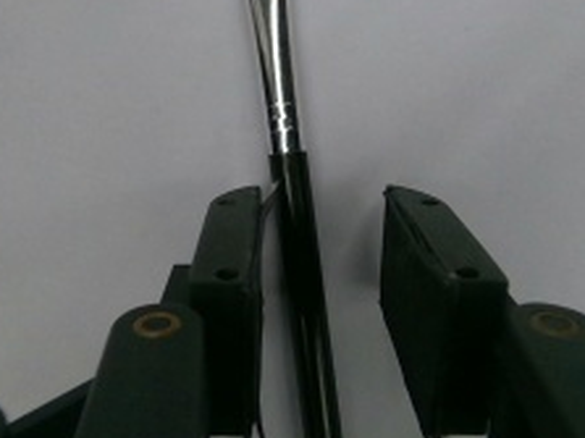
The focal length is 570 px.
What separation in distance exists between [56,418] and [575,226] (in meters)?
0.10

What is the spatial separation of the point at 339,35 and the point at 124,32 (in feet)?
0.14

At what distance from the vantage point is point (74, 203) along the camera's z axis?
0.11 m

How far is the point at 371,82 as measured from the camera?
0.369 ft

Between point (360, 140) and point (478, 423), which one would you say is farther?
point (360, 140)

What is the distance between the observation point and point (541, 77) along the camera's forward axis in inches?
4.46

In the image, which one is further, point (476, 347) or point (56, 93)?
point (56, 93)

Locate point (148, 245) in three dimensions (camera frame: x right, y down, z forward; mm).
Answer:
(-29, 5, 113)

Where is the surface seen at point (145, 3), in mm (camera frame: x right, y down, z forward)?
(-29, -43, 110)

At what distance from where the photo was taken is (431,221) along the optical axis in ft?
0.28

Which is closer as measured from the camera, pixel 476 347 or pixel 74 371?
pixel 476 347

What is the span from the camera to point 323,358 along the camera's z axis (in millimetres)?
113

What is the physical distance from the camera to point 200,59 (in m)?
0.11

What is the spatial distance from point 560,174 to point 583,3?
34mm

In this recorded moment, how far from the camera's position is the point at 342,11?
0.365 feet

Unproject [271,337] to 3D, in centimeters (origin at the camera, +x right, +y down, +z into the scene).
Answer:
(-0.4, 2.3, 11.4)

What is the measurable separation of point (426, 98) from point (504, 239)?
0.03 meters

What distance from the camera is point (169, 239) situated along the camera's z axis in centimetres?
11.3

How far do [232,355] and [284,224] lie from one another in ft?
0.14

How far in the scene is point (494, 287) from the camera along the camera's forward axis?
71mm
